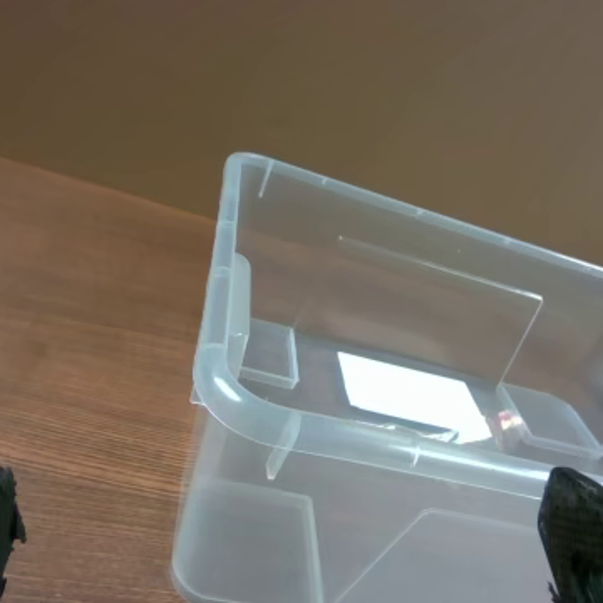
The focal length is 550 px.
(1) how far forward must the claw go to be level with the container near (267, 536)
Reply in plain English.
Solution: The along-axis distance from the fingertips to the container near (267, 536) works out to 0.08 meters.
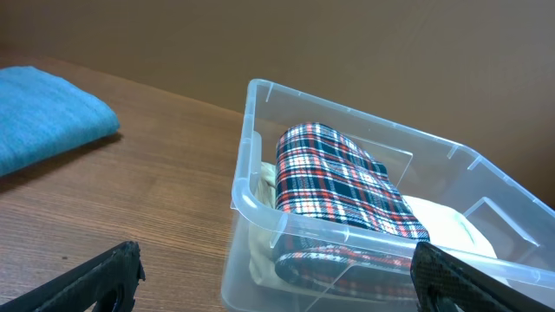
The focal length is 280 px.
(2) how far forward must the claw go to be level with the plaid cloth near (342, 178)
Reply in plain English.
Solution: The along-axis distance from the fingertips to the plaid cloth near (342, 178) works out to 0.20 meters.
